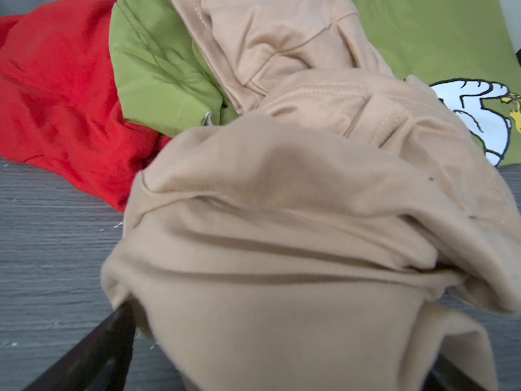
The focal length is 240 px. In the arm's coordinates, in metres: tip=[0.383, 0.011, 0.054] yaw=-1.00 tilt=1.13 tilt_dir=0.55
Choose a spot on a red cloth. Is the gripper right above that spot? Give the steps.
Red cloth: pixel (21, 89)
Where the gripper would land: (247, 332)
Error right in the picture ≈ -0.171 m
Error up in the picture ≈ 0.144 m
Picture right, in the arm's axes = (cos(yaw), sin(yaw)) = (cos(-1.00), sin(-1.00)) = (0.540, -0.841)
Picture up, in the arm's axes = (-sin(yaw), cos(yaw)) = (0.841, 0.540)
Move = error right × picture right + error up × picture up = -0.171 × (0.540, -0.841) + 0.144 × (0.841, 0.540) = (0.029, 0.222) m
Goal = tip + move = (0.383, 0.011) + (0.029, 0.222) = (0.412, 0.233) m
Distance to move = √(0.029² + 0.222²) = 0.224 m
Lined up (within 0.02 m)? 0.224 ≥ 0.02, so no
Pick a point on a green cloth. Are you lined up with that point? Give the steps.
Green cloth: pixel (431, 19)
Where the gripper would land: (247, 332)
Error right in the picture ≈ 0.205 m
Error up in the picture ≈ 0.276 m
Picture right, in the arm's axes = (cos(yaw), sin(yaw)) = (cos(-1.00), sin(-1.00)) = (0.540, -0.841)
Picture up, in the arm's axes = (-sin(yaw), cos(yaw)) = (0.841, 0.540)
Move = error right × picture right + error up × picture up = 0.205 × (0.540, -0.841) + 0.276 × (0.841, 0.540) = (0.343, -0.023) m
Goal = tip + move = (0.383, 0.011) + (0.343, -0.023) = (0.726, -0.012) m
Distance to move = √(0.343² + (-0.023)²) = 0.344 m
Lined up (within 0.02 m)? 0.344 ≥ 0.02, so no
